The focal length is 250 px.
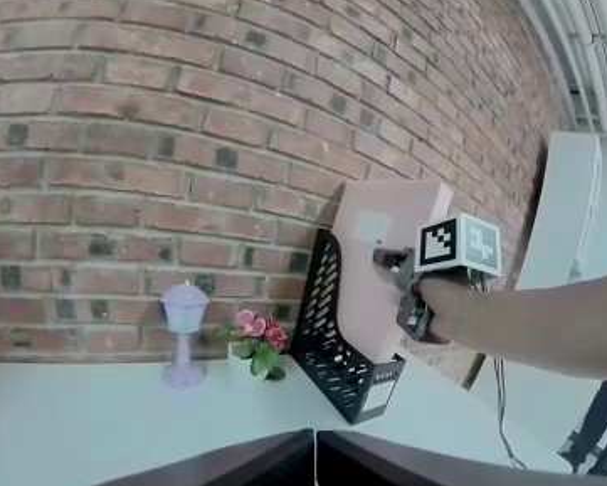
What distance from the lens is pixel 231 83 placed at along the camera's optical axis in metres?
0.433

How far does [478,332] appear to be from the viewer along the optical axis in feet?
0.757

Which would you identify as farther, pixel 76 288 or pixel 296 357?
pixel 296 357

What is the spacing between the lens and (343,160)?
22.22 inches

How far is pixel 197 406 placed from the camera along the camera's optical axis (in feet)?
1.114

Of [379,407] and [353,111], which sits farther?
[353,111]

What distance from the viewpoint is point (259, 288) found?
52.0cm

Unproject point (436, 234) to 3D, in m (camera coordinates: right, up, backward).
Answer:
(0.157, 0.015, -0.287)

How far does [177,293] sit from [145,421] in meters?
0.206

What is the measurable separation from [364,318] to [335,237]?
175 mm

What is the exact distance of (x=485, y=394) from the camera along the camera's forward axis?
1040 millimetres

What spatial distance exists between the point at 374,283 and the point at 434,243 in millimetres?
141

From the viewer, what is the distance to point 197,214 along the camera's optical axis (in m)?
0.443

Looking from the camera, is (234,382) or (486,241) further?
(234,382)

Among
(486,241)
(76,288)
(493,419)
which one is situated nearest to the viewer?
(486,241)

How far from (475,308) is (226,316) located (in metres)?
0.439

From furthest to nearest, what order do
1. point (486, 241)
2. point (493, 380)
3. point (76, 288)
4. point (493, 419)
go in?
1. point (493, 380)
2. point (493, 419)
3. point (76, 288)
4. point (486, 241)

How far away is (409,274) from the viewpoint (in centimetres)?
31.2

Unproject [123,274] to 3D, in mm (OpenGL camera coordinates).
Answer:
(-314, -41, -392)

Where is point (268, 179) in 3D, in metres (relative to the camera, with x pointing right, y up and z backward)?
(-0.066, 0.123, -0.494)

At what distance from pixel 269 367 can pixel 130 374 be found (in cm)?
26.8

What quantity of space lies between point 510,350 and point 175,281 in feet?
1.672

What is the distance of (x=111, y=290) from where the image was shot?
0.384 meters
